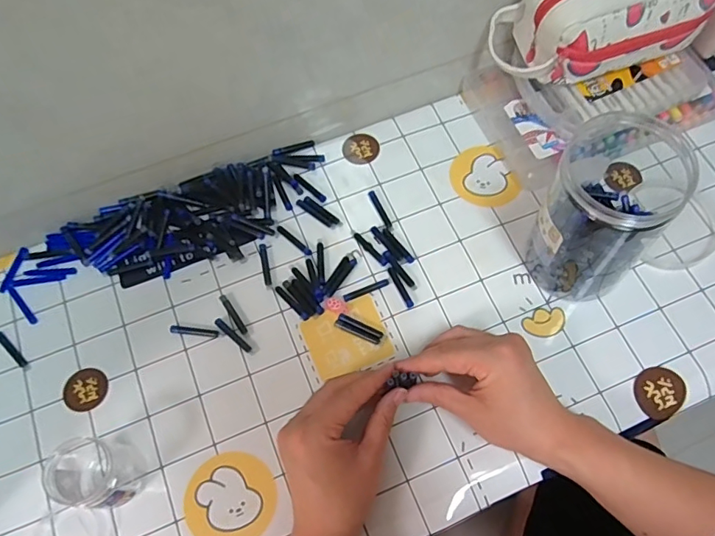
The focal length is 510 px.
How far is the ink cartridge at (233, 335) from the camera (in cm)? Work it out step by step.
Opposite edges: (215, 319), (252, 351)
True size ≈ 4.6 cm
Apparent size = sqrt((252 - 215)^2 + (351 - 319)^2) = 49 px
Distance = focal length * true size / apparent size = 510 * 4.6 / 49 = 47.9 cm
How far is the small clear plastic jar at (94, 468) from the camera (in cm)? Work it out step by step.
Opposite edges: (41, 473), (147, 473)
True size ≈ 8.7 cm
Apparent size = 147 - 41 = 106 px
Distance = focal length * true size / apparent size = 510 * 8.7 / 106 = 41.9 cm
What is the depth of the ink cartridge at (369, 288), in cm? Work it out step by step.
Opposite edges: (343, 299), (389, 280)
True size ≈ 5.0 cm
Apparent size = sqrt((389 - 343)^2 + (299 - 280)^2) = 50 px
Distance = focal length * true size / apparent size = 510 * 5.0 / 50 = 51.0 cm
